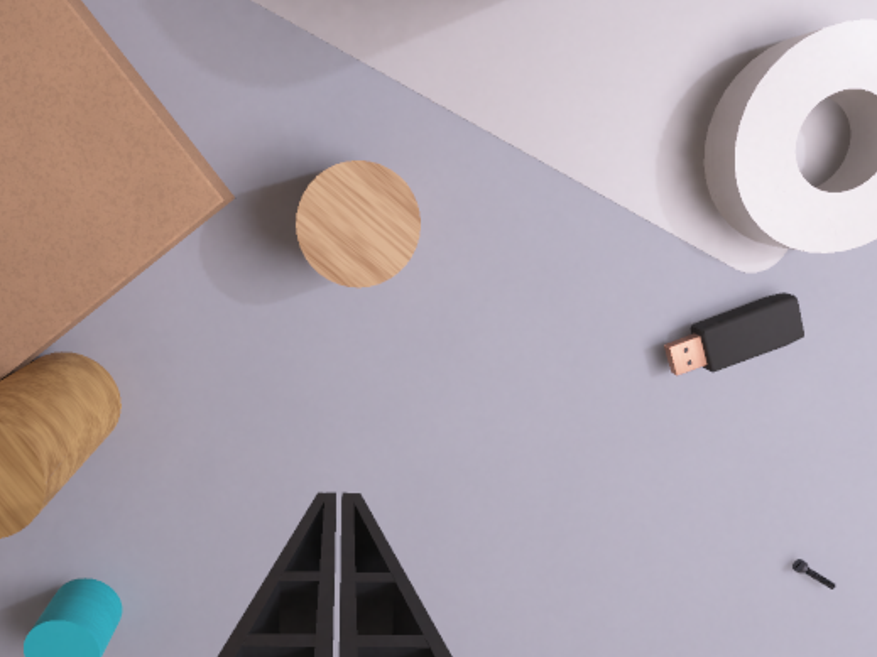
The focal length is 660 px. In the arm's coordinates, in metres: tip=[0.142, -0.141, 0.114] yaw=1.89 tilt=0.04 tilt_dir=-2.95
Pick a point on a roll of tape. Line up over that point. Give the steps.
Roll of tape: at (769, 127)
Spot straight below the gripper: (340, 364)
Offset right in the picture: about 0.136 m
Offset up in the picture: about 0.087 m
Picture right, in the arm's axes = (cos(yaw), sin(yaw)) = (cos(1.89), sin(1.89)) = (-0.314, 0.949)
Picture up, in the arm's axes = (-sin(yaw), cos(yaw)) = (-0.949, -0.314)
Move = offset right * picture right + offset up * picture up = 0.136 * (-0.314, 0.949) + 0.087 * (-0.949, -0.314) = (-0.125, 0.102) m
Target = tip + move = (0.142, -0.141) + (-0.125, 0.102) = (0.017, -0.039) m
Length of the move = sqrt((-0.125)^2 + 0.102^2) = 0.161 m
Lined up before the move (within 0.02 m)? 0.161 >= 0.02, so no
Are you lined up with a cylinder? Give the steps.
Cylinder: at (359, 223)
Spot straight below the gripper: (340, 364)
Offset right in the picture: about 0.004 m
Offset up in the picture: about 0.054 m
Picture right, in the arm's axes = (cos(yaw), sin(yaw)) = (cos(1.89), sin(1.89)) = (-0.314, 0.949)
Picture up, in the arm's axes = (-sin(yaw), cos(yaw)) = (-0.949, -0.314)
Move = offset right * picture right + offset up * picture up = 0.004 * (-0.314, 0.949) + 0.054 * (-0.949, -0.314) = (-0.053, -0.013) m
Target = tip + move = (0.142, -0.141) + (-0.053, -0.013) = (0.089, -0.154) m
Length of the move = sqrt((-0.053)^2 + (-0.013)^2) = 0.055 m
Lined up (within 0.02 m)? 0.055 >= 0.02, so no
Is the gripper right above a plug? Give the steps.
Plug: at (737, 335)
Spot straight below the gripper: (340, 364)
Offset right in the picture: about 0.144 m
Offset up in the picture: about 0.016 m
Picture right, in the arm's axes = (cos(yaw), sin(yaw)) = (cos(1.89), sin(1.89)) = (-0.314, 0.949)
Picture up, in the arm's axes = (-sin(yaw), cos(yaw)) = (-0.949, -0.314)
Move = offset right * picture right + offset up * picture up = 0.144 * (-0.314, 0.949) + 0.016 * (-0.949, -0.314) = (-0.060, 0.132) m
Target = tip + move = (0.142, -0.141) + (-0.060, 0.132) = (0.082, -0.009) m
Length of the move = sqrt((-0.060)^2 + 0.132^2) = 0.145 m
Lined up (within 0.02 m)? 0.145 >= 0.02, so no
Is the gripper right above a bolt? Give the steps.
Bolt: at (803, 568)
Spot straight below the gripper: (340, 364)
Offset right in the picture: about 0.193 m
Offset up in the picture: about -0.084 m
Picture right, in the arm's axes = (cos(yaw), sin(yaw)) = (cos(1.89), sin(1.89)) = (-0.314, 0.949)
Picture up, in the arm's axes = (-sin(yaw), cos(yaw)) = (-0.949, -0.314)
Move = offset right * picture right + offset up * picture up = 0.193 * (-0.314, 0.949) + (-0.084) * (-0.949, -0.314) = (0.019, 0.210) m
Target = tip + move = (0.142, -0.141) + (0.019, 0.210) = (0.161, 0.069) m
Length of the move = sqrt(0.019^2 + 0.210^2) = 0.211 m
Lined up (within 0.02 m)? 0.211 >= 0.02, so no
